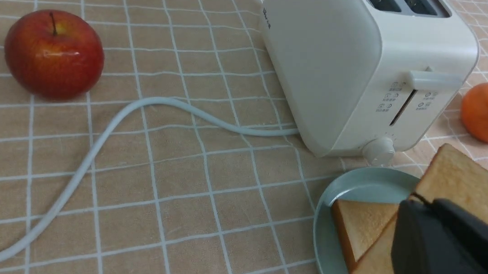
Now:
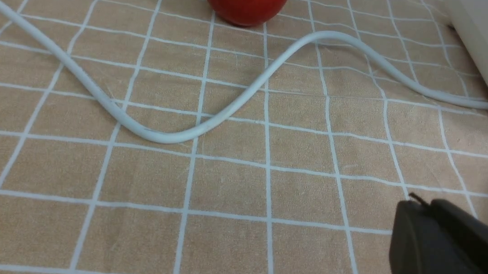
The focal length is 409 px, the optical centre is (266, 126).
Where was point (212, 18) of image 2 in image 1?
[31, 99]
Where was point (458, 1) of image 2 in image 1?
[269, 31]
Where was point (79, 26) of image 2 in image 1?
out of view
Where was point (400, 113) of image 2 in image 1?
[220, 159]
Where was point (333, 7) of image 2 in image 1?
[158, 51]
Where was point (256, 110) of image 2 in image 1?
[84, 196]
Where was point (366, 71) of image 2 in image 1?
[190, 122]
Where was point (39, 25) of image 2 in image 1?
out of view
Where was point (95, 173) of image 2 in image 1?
out of view
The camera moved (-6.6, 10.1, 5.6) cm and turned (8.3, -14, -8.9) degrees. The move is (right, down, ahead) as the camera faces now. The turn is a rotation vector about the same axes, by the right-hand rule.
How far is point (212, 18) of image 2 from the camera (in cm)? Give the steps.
Same point in image 1: (31, 99)
Lens distortion: small
Without the rotation = (31, 99) rotated by (-8.3, 14, 8.9) degrees = (152, 133)
Shift in y = 133 − 18 = 115 px
Pixels from centre = 133 − 126 = 7 px
Depth = (focal length × move down − pixels from centre × move ahead) ÷ shift = (409 × 10.1 − 7 × 5.6) ÷ 115 = (4130.9 − 39.2) ÷ 115 = 4091.7 ÷ 115 = 35.6 cm
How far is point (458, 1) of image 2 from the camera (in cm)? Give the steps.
Same point in image 1: (269, 31)
Lens distortion: small
Without the rotation = (269, 31) rotated by (-8.3, 14, 8.9) degrees = (380, 99)
Shift in y = 99 − 1 = 98 px
Pixels from centre = 99 − 126 = -27 px
Depth = (focal length × move down − pixels from centre × move ahead) ÷ shift = (409 × 10.1 − (-27) × 5.6) ÷ 98 = (4130.9 − (-151.2)) ÷ 98 = 4282.1 ÷ 98 = 43.7 cm
